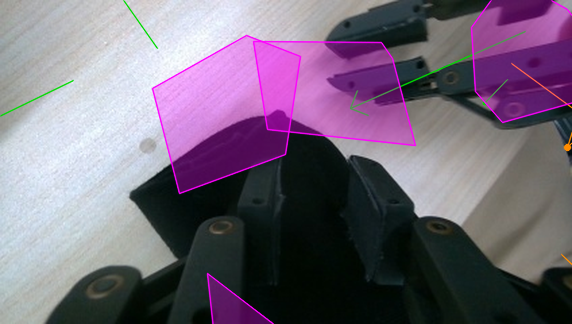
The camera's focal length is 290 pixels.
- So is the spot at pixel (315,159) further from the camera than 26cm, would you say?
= No
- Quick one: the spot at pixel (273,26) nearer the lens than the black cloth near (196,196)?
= No
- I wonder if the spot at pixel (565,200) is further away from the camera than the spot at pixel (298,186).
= Yes
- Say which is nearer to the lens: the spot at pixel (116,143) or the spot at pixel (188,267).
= spot at pixel (188,267)
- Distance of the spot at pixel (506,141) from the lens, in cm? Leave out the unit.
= 18
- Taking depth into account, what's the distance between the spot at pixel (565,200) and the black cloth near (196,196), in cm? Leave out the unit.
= 34
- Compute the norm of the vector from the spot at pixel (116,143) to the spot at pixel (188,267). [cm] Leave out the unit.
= 9
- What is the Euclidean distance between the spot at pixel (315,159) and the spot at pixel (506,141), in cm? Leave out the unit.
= 14
